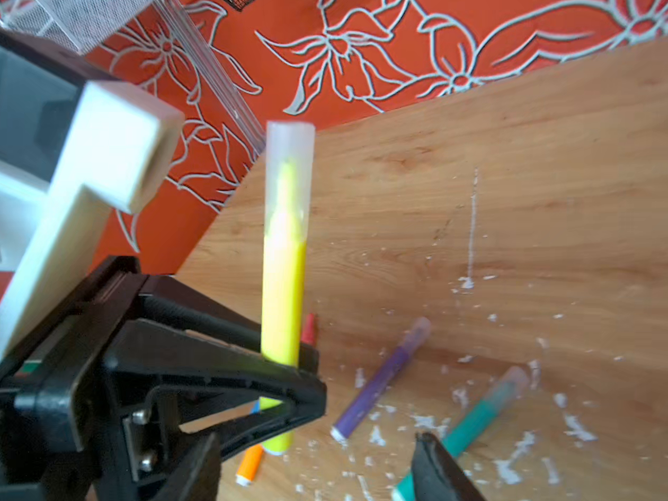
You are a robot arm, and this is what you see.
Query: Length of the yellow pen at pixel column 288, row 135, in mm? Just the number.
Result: 82
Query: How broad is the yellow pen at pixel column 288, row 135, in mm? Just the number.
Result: 15
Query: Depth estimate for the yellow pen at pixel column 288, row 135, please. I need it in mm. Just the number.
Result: 116
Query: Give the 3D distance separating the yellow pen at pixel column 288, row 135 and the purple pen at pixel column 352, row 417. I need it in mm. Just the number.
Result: 275
